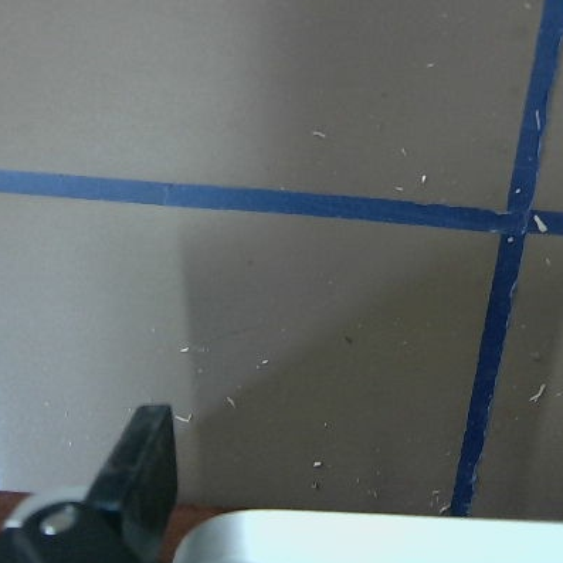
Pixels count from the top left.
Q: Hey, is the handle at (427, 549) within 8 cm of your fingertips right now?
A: Yes
